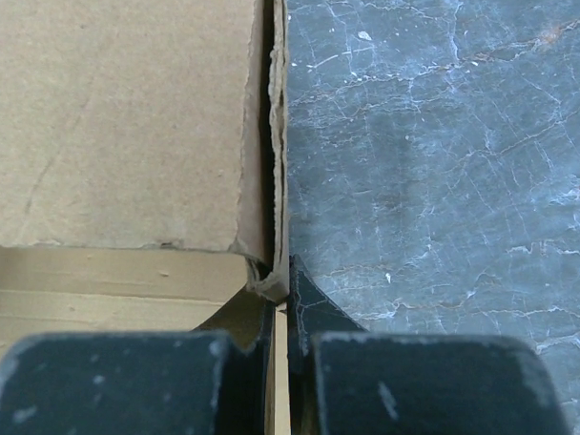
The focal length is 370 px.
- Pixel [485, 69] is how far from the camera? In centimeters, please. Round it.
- Looks like 25 centimeters.
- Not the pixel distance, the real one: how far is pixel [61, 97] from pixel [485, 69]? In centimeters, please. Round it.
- Straight line: 26 centimeters.
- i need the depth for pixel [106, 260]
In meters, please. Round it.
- Close to 0.25 meters.
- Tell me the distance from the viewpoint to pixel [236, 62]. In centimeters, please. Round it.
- Estimated at 8 centimeters.
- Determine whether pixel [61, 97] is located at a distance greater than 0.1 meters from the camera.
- No.
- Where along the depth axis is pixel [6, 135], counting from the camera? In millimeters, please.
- Roughly 71 millimeters from the viewpoint.
